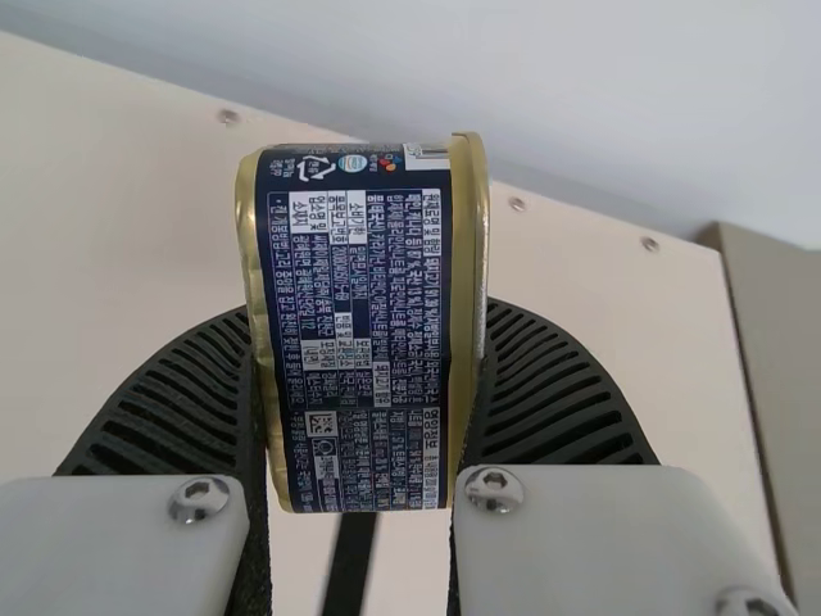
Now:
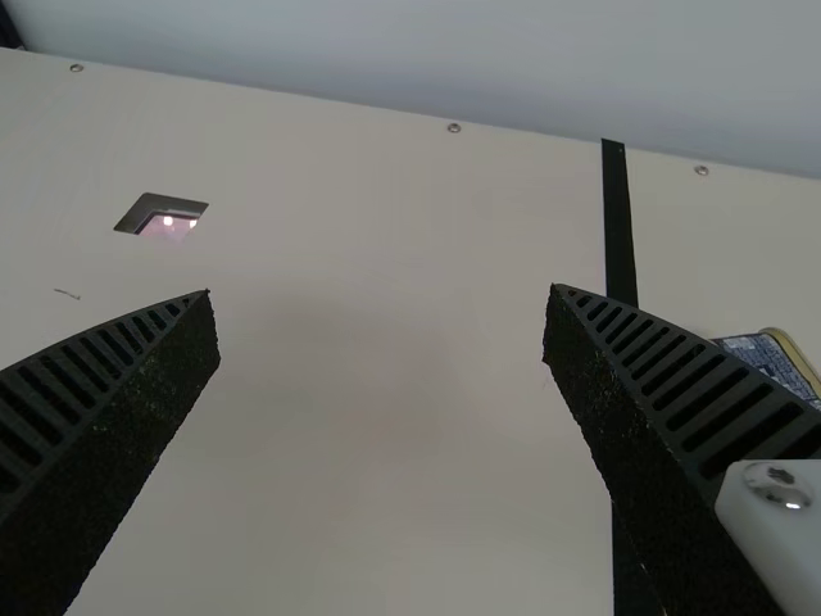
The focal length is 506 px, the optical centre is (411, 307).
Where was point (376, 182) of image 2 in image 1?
[83, 203]
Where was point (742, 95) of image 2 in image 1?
[563, 112]
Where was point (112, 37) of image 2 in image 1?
out of view
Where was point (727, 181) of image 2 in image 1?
[534, 214]
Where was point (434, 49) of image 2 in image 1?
out of view
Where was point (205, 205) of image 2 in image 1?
out of view
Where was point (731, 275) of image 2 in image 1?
hidden
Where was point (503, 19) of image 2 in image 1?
out of view
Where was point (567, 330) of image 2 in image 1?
on the gripper
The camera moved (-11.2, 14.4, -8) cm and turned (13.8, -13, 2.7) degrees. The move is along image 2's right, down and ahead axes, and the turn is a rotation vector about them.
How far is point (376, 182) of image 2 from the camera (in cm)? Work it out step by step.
Same point in image 1: (83, 203)
Lens distortion: small
Corrected for the turn = (83, 203) rotated by (-13.8, 13, -2.7) degrees = (230, 342)
Parallax in y = 342 - 182 = 160 px
Pixels from centre = 342 - 307 = 35 px
Depth = (focal length · move down - pixels from centre · move ahead) / parallax = (506 · 14.4 - 35 · (-8)) / 160 = (7286.4 - (-280)) / 160 = 7566.4 / 160 = 47.3 cm
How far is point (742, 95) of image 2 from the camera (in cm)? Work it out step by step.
Same point in image 1: (563, 112)
Lens distortion: small
Corrected for the turn = (563, 112) rotated by (-13.8, 13, -2.7) degrees = (678, 221)
Parallax in y = 221 - 95 = 126 px
Pixels from centre = 221 - 307 = -86 px
Depth = (focal length · move down - pixels from centre · move ahead) / parallax = (506 · 14.4 - (-86) · (-8)) / 126 = (7286.4 - 688) / 126 = 6598.4 / 126 = 52.4 cm
